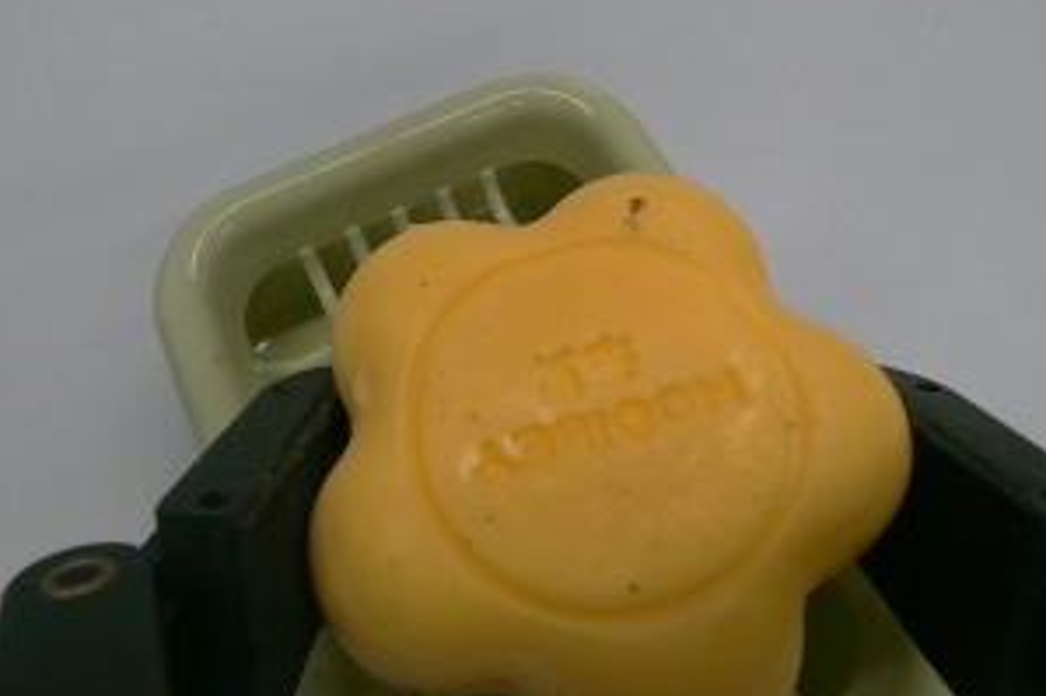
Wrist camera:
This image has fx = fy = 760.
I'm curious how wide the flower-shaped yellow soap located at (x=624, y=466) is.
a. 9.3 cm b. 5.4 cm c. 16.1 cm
b
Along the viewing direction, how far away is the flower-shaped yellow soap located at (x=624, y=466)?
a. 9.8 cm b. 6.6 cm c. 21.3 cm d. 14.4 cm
b
